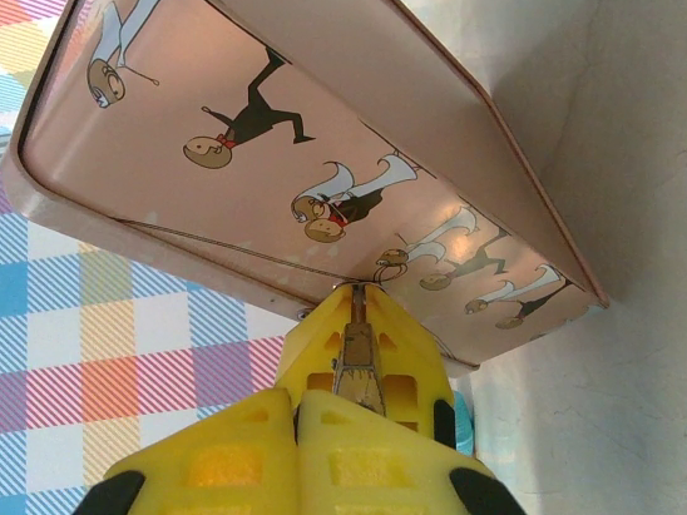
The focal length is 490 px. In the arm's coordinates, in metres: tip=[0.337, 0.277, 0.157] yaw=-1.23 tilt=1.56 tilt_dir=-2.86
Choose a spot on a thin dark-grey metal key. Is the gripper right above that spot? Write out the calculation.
Thin dark-grey metal key: pixel (359, 365)
Going straight down, the gripper lands: right of the image
Gap right in the image ≈ 0.012 m (as if seen from straight overhead; perspective puts the point's pixel left of the landing spot)
Gap up in the image ≈ -0.029 m
Image right, in the arm's axes = (cos(yaw), sin(yaw)) = (cos(-1.23), sin(-1.23)) = (0.334, -0.942)
Image up, in the arm's axes = (-sin(yaw), cos(yaw)) = (0.942, 0.334)
Move = gap right * image right + gap up * image up = 0.012 * (0.334, -0.942) + (-0.029) * (0.942, 0.334) = (-0.023, -0.021) m
Target = tip + move = (0.337, 0.277) + (-0.023, -0.021) = (0.314, 0.256) m
Length of the move = sqrt((-0.023)^2 + (-0.021)^2) = 0.031 m
Lined up (within 0.02 m)? 0.031 >= 0.02, so no
